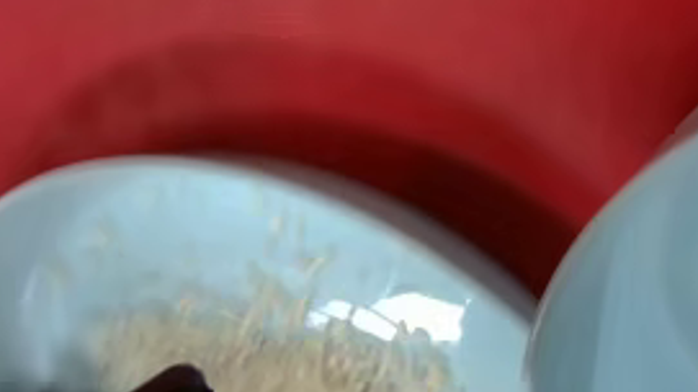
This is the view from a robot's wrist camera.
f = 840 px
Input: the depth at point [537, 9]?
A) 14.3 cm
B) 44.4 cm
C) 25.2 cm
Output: A) 14.3 cm
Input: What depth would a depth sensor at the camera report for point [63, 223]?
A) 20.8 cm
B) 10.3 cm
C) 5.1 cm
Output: A) 20.8 cm
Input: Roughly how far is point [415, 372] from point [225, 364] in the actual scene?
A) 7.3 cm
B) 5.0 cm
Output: B) 5.0 cm
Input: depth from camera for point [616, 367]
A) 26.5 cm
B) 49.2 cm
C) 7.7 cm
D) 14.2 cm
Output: D) 14.2 cm
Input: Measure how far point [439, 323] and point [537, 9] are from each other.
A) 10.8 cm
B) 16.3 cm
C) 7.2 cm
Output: C) 7.2 cm
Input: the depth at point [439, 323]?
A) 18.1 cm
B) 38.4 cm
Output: A) 18.1 cm
